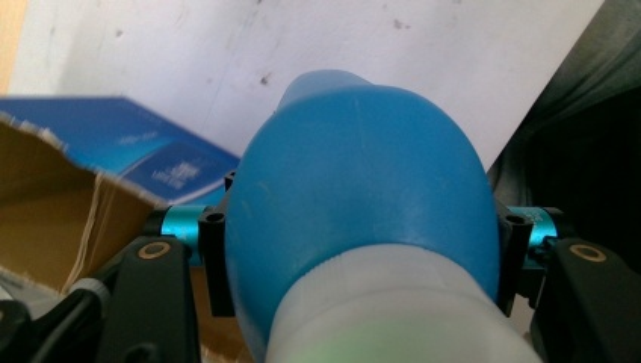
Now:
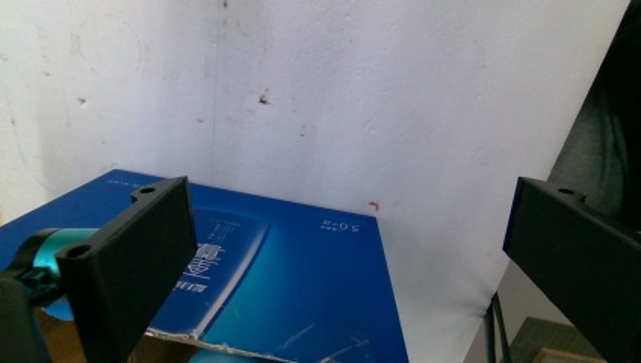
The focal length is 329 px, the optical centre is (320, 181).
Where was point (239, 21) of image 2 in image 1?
[265, 17]
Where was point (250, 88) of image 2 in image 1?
[257, 68]
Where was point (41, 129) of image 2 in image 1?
[74, 44]
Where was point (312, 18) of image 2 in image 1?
[319, 33]
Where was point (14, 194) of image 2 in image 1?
[24, 90]
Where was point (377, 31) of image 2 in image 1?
[363, 57]
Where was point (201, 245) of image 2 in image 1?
[185, 162]
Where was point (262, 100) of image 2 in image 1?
[263, 80]
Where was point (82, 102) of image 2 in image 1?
[119, 34]
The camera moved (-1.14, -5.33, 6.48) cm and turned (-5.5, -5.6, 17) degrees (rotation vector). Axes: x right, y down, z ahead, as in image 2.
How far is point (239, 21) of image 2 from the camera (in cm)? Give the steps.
Match in image 1: (265, 17)
Lens distortion: small
Without the rotation = (265, 17) rotated by (5.5, 5.6, -17) degrees = (244, -1)
Disparity in y = -1 − 21 = -22 px
Pixels from centre = -1 − 181 = -182 px
Depth = (focal length × move down − pixels from centre × move ahead) / disparity = (329 × (-5.33) − (-182) × 6.48) / (-22) = (-1753.57 − (-1179.36)) / (-22) = -574.21 / (-22) = 26.1 cm
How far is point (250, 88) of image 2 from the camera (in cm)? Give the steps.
Match in image 1: (257, 68)
Lens distortion: small
Without the rotation = (257, 68) rotated by (5.5, 5.6, -17) degrees = (252, 54)
Disparity in y = 54 − 88 = -34 px
Pixels from centre = 54 − 181 = -127 px
Depth = (focal length × move down − pixels from centre × move ahead) / disparity = (329 × (-5.33) − (-127) × 6.48) / (-34) = (-1753.57 − (-822.96)) / (-34) = -930.61 / (-34) = 27.4 cm
